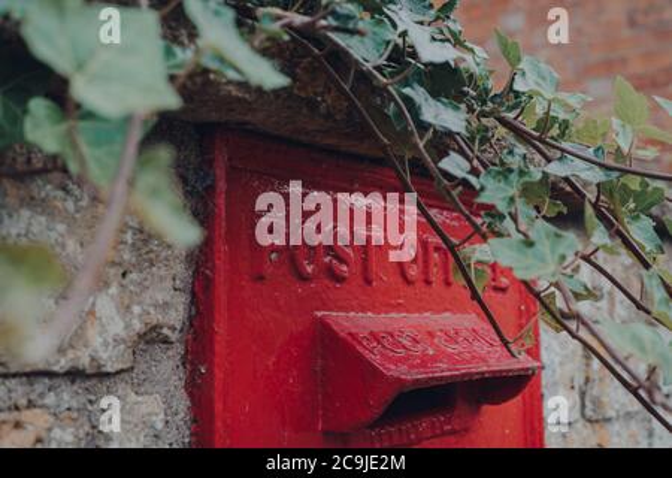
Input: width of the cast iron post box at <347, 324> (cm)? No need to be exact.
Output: 30 cm, roughly.
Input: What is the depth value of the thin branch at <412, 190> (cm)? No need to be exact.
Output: Approximately 92 cm.
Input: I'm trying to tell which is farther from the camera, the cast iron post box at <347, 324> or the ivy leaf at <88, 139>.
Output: I'd go with the cast iron post box.
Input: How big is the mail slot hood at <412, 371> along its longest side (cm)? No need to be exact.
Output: I'd guess 18 cm.
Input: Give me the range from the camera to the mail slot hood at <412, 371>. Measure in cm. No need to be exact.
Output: The mail slot hood at <412, 371> sits about 95 cm away.
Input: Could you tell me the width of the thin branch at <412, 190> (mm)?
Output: 4 mm or so.
